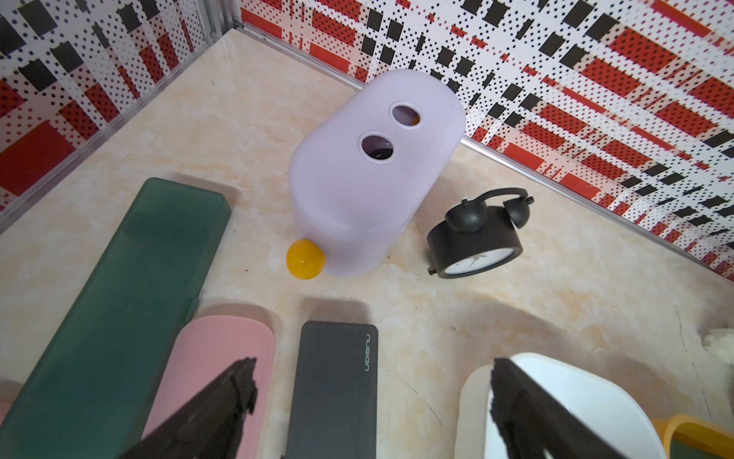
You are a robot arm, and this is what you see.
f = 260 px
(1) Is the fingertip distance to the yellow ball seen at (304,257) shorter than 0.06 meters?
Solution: No.
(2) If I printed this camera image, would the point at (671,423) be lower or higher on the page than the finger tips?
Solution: The point at (671,423) is lower in the camera image.
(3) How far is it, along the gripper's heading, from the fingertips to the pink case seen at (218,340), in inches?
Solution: About 3.5 inches along the axis.
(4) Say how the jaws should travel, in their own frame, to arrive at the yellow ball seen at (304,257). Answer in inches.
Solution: In the gripper's own frame, the offset from the fingertips to the yellow ball seen at (304,257) is 2.0 inches to the left, 0.9 inches down and 4.2 inches forward.
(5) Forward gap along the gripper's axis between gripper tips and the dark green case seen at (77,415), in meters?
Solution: Around 0.036 meters to go.
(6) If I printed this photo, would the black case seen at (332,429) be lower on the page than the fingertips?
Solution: Yes.
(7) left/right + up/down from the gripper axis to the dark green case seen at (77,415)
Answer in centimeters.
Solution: You'd move 19.1 centimeters to the left and 9.0 centimeters down.
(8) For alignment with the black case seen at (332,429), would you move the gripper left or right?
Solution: Left, as far as I can tell.
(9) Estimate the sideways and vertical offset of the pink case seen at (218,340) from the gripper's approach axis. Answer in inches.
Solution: In the gripper frame, pointing the fingers straight at the pink case seen at (218,340) calls for a shift of 5.0 inches to the left and 3.4 inches down.
